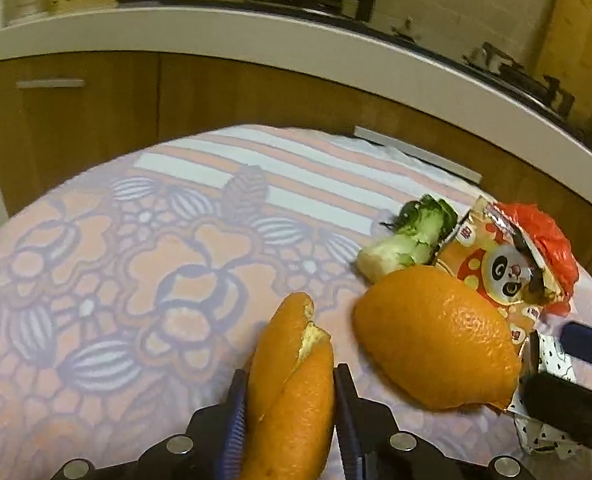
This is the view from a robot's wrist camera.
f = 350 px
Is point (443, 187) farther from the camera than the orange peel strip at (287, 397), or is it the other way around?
Point (443, 187).
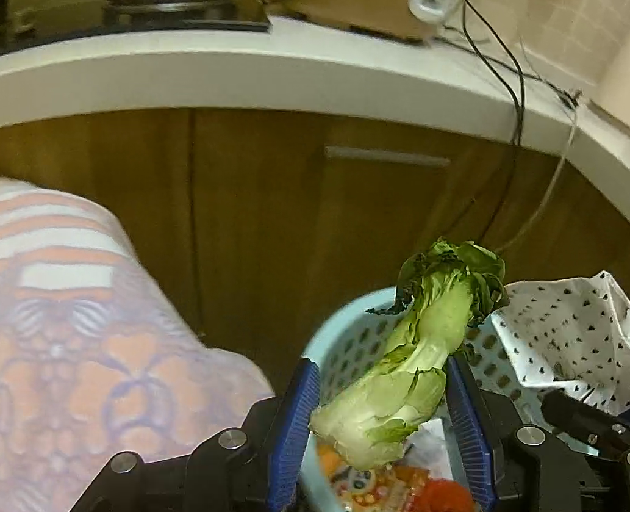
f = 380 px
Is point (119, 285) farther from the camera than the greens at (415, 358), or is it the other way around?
Point (119, 285).
